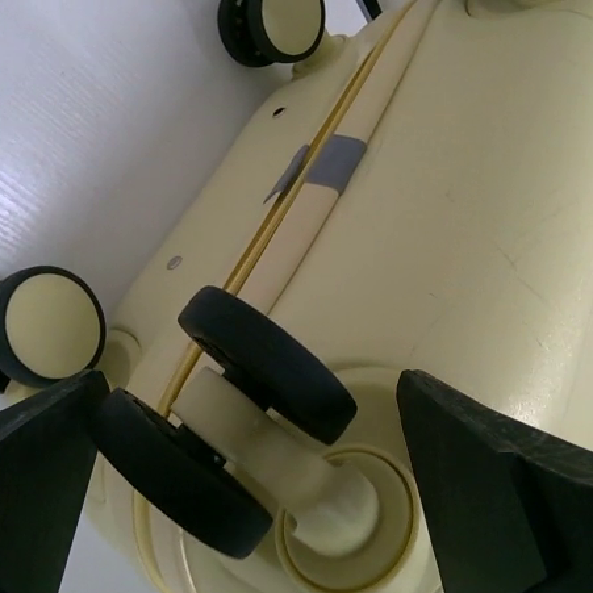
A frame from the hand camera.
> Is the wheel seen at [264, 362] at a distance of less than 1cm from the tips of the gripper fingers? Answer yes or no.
no
